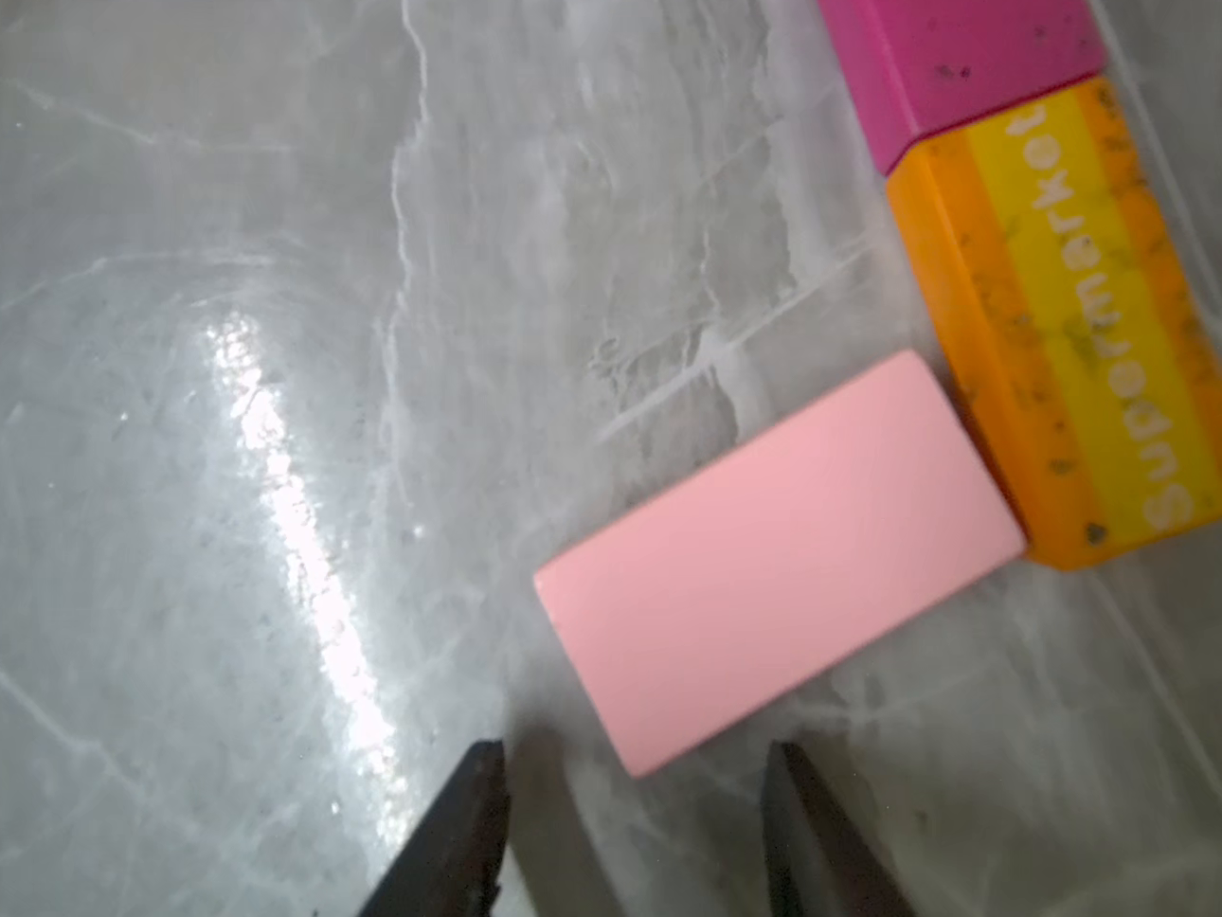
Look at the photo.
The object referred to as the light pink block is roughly 6.0 centimeters long.
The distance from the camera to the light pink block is 8.5 centimeters.
